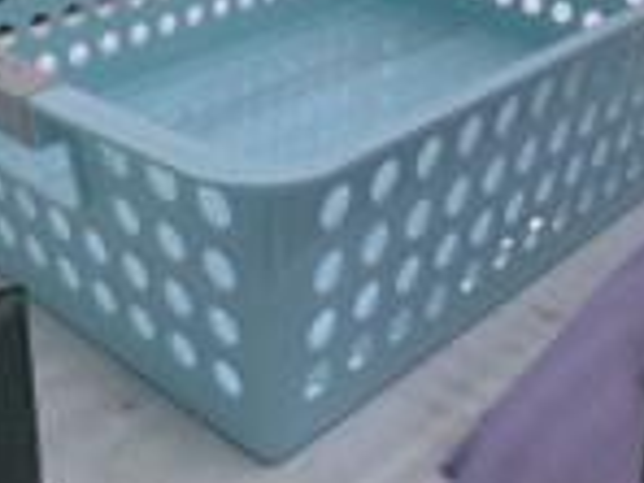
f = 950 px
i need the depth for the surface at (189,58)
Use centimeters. 41.6 centimeters.
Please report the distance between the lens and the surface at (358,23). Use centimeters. 46.2 centimeters.
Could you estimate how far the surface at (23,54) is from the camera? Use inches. 13.9 inches.
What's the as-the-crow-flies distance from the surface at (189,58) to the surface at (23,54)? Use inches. 3.3 inches.
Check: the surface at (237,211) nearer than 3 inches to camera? No.
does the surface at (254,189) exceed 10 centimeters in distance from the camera Yes.
